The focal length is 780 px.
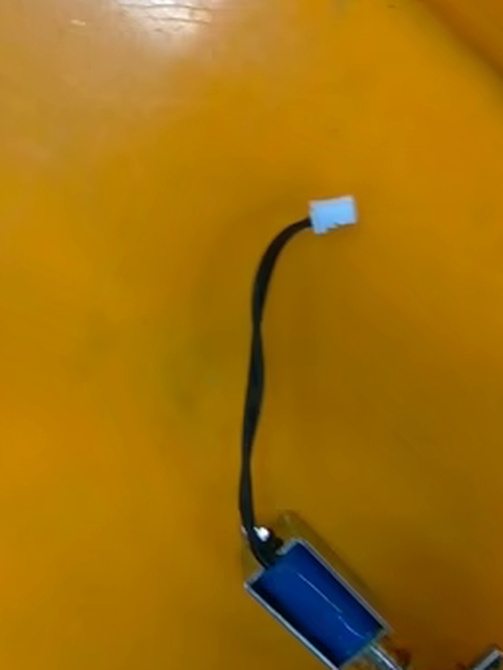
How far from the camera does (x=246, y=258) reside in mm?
153

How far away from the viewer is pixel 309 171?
150 millimetres

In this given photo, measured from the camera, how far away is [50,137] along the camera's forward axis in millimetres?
146

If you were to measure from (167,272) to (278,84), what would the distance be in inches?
1.62

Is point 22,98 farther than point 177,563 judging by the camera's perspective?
No

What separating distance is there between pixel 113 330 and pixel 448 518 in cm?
8.2

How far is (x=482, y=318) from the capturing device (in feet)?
0.52

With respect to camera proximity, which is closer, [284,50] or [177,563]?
[284,50]

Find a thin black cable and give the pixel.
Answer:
(256, 363)

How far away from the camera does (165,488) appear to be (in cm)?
16.2

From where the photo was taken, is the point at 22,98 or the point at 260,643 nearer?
the point at 22,98

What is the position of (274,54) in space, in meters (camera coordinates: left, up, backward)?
(-0.004, 0.052, -0.145)

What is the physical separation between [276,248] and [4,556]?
3.36 inches

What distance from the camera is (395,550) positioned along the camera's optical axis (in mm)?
169

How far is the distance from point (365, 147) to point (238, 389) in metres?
0.05

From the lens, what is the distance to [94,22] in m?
0.14

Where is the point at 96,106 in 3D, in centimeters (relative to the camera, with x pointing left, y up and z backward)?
(2.8, 4.2, -14.5)

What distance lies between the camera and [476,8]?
0.13 metres
